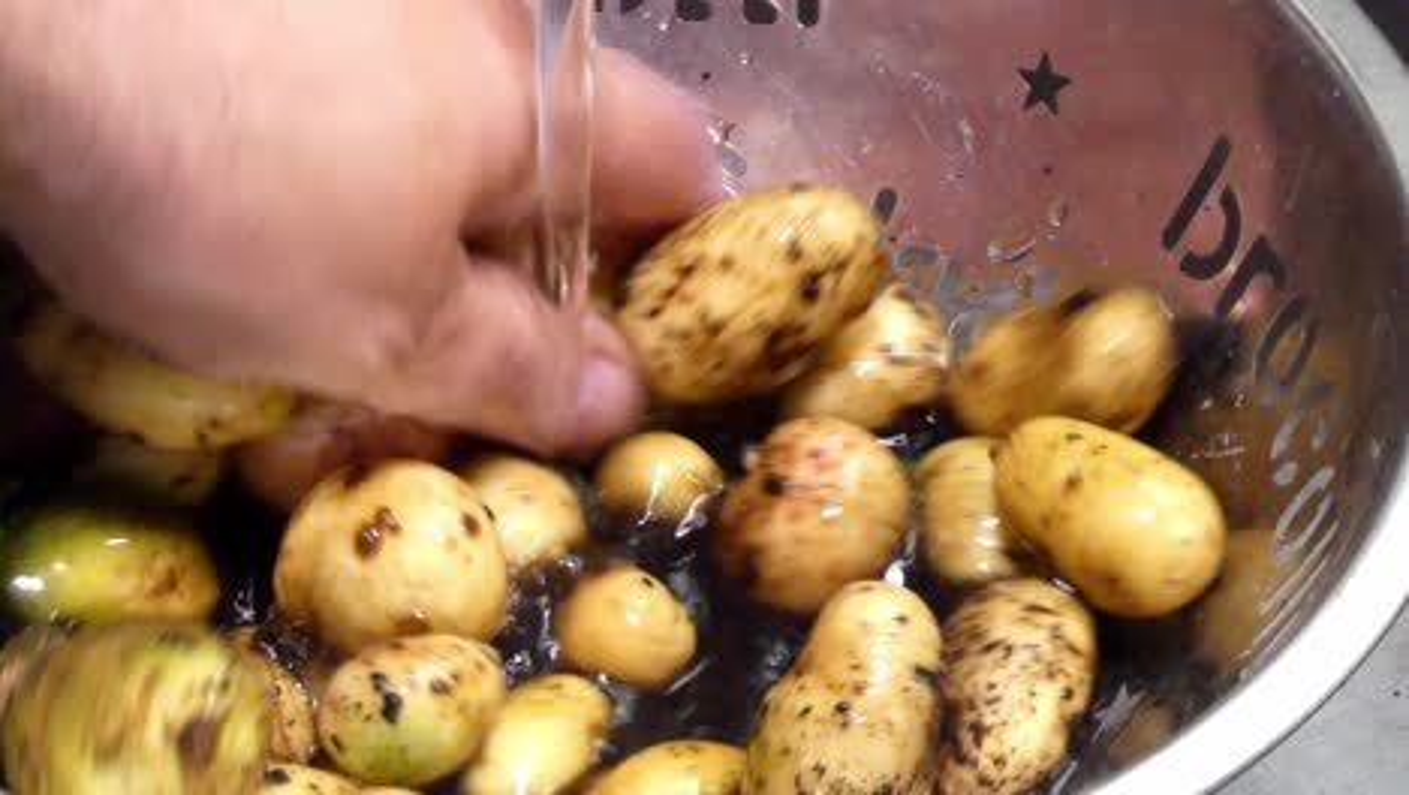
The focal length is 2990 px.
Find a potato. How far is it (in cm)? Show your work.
Position in the image: (143, 386)
Edge pixels: (16, 341), (272, 432)
Size in pixels = √((272 - 16)² + (432 - 341)²) = 272 px
Real size ≈ 5.2 cm
Distance = focal length × real size / size in pixels = 2990 × 5.2 / 272 = 57.2 cm
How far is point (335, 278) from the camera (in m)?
0.53
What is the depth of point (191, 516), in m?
0.60
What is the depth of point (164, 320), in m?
0.54
